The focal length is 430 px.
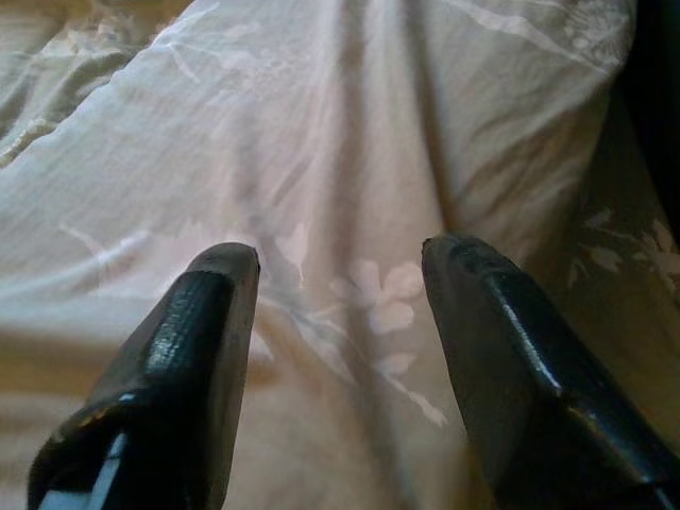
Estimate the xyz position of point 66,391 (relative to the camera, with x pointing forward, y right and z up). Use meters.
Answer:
(0.200, -0.126, -0.065)

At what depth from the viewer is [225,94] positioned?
0.972 ft

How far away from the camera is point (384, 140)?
23.2cm

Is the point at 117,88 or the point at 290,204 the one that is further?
the point at 117,88

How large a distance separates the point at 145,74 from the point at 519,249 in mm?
295

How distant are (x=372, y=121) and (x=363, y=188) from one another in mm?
49

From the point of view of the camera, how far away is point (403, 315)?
0.176 metres

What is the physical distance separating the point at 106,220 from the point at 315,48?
0.582 ft

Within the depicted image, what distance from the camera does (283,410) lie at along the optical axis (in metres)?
0.170

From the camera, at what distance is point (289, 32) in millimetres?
315

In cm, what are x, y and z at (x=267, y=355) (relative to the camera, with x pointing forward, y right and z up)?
(18.0, -2.9, -4.3)

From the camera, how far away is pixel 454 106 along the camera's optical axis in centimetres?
24.5

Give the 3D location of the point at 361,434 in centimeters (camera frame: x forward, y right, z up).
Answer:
(15.8, 1.0, -6.7)

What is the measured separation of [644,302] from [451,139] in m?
0.210

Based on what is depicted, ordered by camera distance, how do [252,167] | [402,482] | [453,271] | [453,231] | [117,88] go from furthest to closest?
[117,88] > [252,167] > [453,231] > [402,482] > [453,271]

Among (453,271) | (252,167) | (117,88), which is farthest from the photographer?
(117,88)

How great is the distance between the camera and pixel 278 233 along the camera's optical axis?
0.216m

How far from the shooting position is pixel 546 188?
0.757 ft

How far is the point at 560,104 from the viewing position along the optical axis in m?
0.249

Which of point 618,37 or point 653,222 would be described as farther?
point 653,222

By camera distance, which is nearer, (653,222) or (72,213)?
(72,213)

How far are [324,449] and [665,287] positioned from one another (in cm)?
30.1

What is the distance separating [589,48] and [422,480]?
27.4cm
